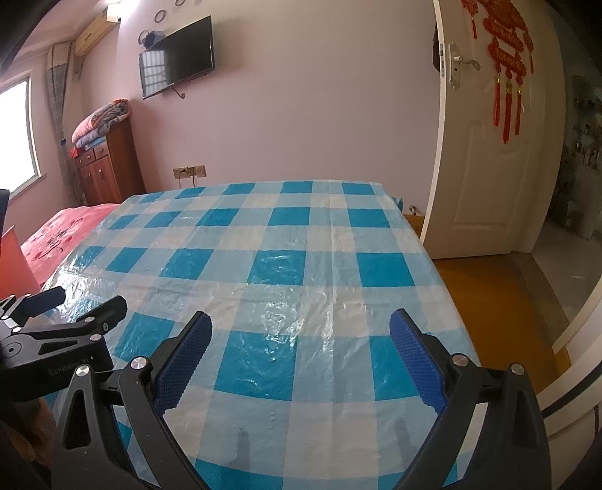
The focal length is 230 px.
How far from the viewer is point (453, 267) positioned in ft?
3.541

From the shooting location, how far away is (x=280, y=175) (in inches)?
57.59

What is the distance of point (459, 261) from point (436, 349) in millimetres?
1340

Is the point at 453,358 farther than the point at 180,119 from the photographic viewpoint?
No

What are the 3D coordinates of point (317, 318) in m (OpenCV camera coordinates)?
(0.012, 0.057, 0.188)

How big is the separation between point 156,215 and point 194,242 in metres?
0.155

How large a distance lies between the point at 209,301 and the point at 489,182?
1.232 m

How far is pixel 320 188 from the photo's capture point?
41.5 cm

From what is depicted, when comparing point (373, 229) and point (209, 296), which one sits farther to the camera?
point (373, 229)

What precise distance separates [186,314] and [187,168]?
174.3 cm

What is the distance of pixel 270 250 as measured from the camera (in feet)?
0.868

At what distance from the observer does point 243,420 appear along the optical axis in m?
0.117

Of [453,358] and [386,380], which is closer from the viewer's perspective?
[453,358]

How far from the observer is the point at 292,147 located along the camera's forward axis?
1331 mm

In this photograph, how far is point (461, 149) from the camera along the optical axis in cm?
75.0

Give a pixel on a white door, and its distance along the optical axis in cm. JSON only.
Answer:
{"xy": [489, 143], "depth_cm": 71.0}

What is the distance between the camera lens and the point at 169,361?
0.224 ft

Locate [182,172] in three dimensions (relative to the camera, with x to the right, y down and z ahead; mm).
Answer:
(-968, -616, 1603)
